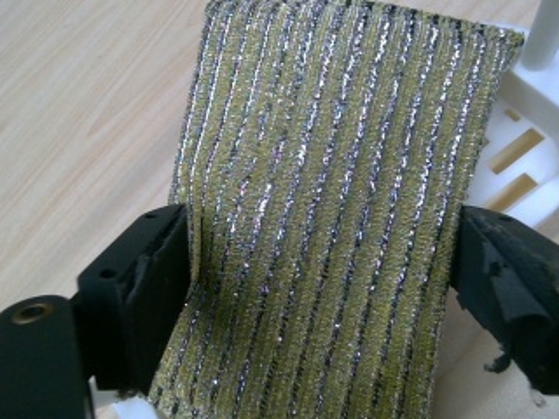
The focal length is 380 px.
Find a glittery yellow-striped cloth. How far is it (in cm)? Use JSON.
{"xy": [346, 88], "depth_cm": 9.0}
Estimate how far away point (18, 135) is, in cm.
20.6
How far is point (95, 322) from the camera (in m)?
0.066
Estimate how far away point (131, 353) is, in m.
0.066
